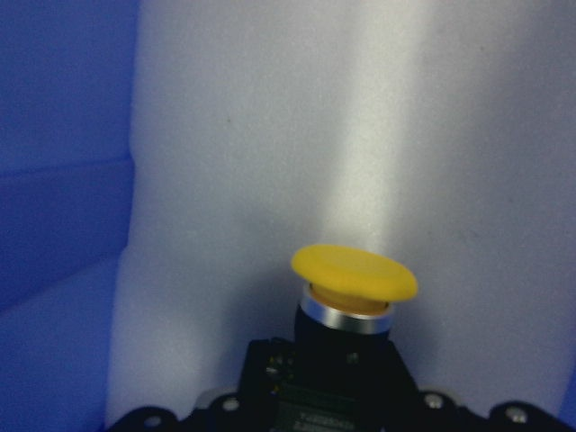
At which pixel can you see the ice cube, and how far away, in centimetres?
I can't find the ice cube in this picture.
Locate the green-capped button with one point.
There isn't a green-capped button in this view.
Locate the yellow button and estimate the distance from the camera (centimetres).
(353, 274), 13.9 centimetres
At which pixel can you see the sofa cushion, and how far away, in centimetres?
I don't see a sofa cushion.
